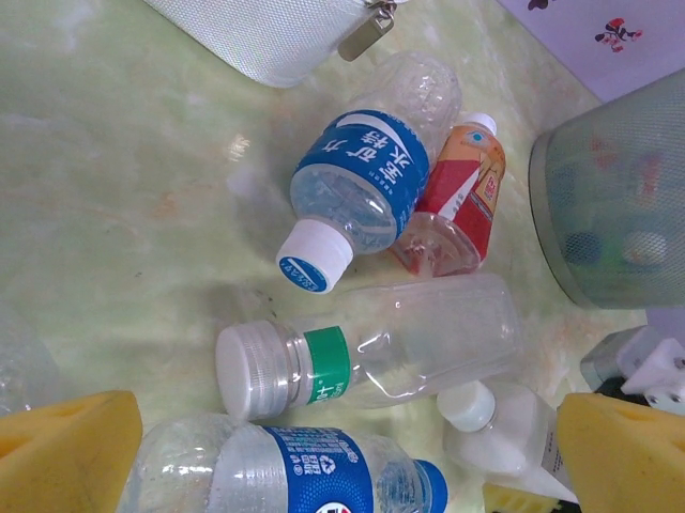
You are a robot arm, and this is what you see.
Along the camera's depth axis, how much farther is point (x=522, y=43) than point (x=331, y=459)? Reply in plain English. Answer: From the camera, point (x=522, y=43) is more distant than point (x=331, y=459) by 0.331 m.
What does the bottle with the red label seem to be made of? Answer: Clear plastic
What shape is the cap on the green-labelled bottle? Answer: Round, a short cylinder
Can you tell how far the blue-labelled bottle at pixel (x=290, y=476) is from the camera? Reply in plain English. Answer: The estimated depth of the blue-labelled bottle at pixel (x=290, y=476) from the camera is 0.145 m.
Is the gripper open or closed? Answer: Open
